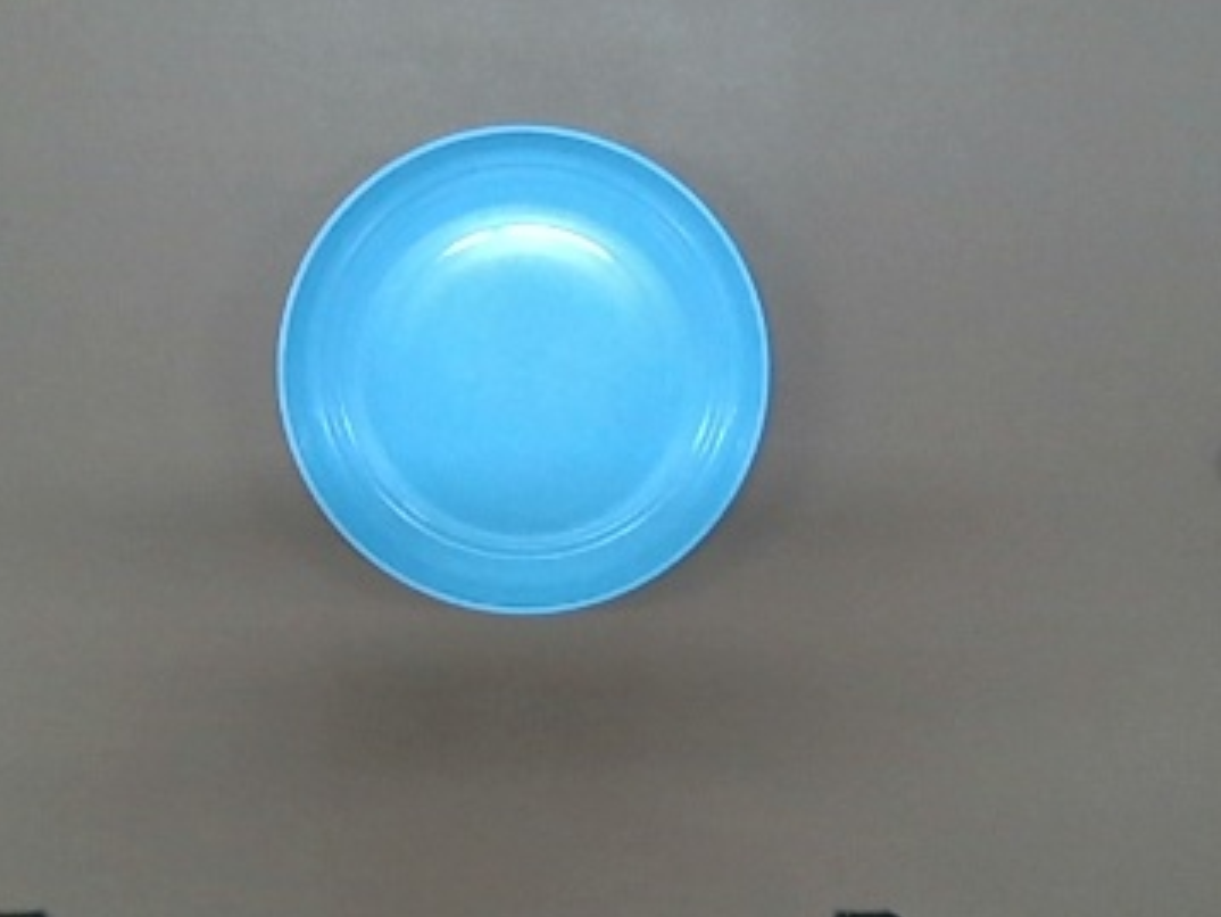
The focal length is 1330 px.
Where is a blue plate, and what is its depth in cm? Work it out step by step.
Position in the image: (523, 373)
Edge pixels: (277, 371), (772, 371)
Size in pixels = 772 − 277 = 495 px
True size ≈ 20.0 cm
Depth = focal length × true size / size in pixels = 1330 × 20.0 / 495 = 53.7 cm
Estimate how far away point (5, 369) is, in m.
0.56
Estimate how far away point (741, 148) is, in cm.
54.1
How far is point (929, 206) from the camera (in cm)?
54.3
